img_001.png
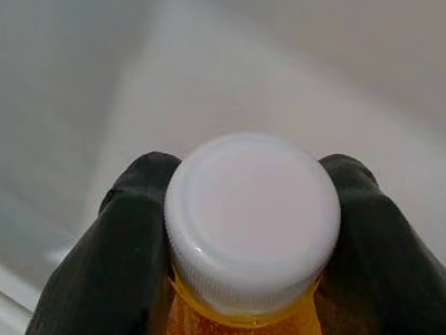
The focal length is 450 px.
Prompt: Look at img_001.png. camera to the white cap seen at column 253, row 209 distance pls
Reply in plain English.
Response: Approximately 70 millimetres.

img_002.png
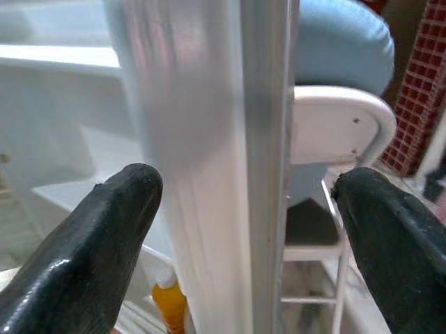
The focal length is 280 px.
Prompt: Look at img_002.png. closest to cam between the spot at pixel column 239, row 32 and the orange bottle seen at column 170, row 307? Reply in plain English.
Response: The spot at pixel column 239, row 32.

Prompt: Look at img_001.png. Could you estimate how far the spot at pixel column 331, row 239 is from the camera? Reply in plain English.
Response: The camera is 70 millimetres from the spot at pixel column 331, row 239.

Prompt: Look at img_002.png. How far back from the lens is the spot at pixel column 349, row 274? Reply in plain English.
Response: Close to 1011 millimetres.

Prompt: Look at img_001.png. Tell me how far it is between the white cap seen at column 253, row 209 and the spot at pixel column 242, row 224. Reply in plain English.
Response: roughly 3 millimetres

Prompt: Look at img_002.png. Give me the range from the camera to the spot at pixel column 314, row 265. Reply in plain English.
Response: I'd say 995 millimetres.

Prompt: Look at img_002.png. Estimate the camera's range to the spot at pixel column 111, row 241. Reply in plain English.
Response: About 66 millimetres from the camera.

